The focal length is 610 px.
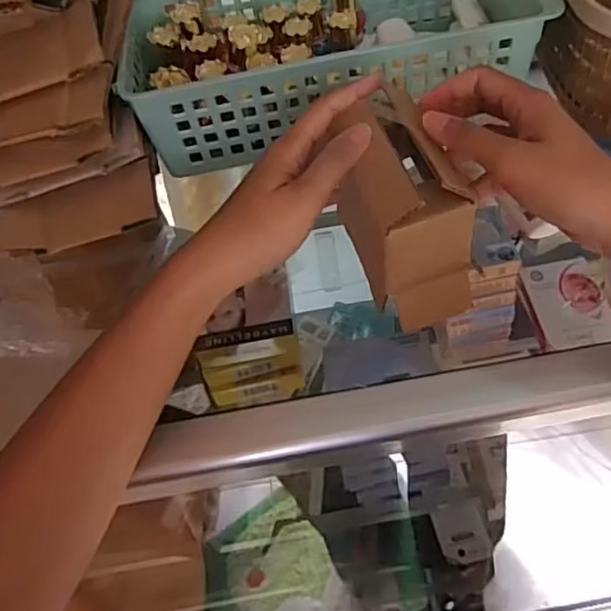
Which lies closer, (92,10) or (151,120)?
(92,10)

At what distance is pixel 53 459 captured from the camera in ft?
0.940

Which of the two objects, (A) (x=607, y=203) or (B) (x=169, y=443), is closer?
(A) (x=607, y=203)

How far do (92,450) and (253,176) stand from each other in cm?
15.6

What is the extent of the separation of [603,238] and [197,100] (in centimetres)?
26.1

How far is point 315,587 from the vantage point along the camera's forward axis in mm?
1232

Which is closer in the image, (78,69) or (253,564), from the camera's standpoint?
(78,69)

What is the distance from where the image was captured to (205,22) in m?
0.458

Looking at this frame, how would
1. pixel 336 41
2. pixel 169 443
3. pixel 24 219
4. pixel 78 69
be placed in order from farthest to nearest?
pixel 169 443 → pixel 336 41 → pixel 24 219 → pixel 78 69

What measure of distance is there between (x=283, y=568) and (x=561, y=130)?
3.697ft

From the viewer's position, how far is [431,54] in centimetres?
39.1

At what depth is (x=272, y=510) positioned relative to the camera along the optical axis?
1.302m

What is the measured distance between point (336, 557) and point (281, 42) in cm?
99.8

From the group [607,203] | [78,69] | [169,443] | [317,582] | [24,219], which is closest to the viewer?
[607,203]

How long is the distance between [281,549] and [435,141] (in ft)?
3.581

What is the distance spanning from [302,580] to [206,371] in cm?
82.0

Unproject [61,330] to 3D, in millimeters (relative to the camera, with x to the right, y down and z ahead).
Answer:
(-148, 13, 393)

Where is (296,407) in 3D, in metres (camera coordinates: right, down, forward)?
(-0.006, 0.089, 0.576)

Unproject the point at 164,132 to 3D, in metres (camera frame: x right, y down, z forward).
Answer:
(-0.095, -0.119, 0.411)

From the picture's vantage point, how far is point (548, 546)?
1289 mm

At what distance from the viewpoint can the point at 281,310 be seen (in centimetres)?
54.5

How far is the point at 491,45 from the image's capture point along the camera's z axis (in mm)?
391

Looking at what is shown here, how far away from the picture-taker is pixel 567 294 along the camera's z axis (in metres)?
0.577
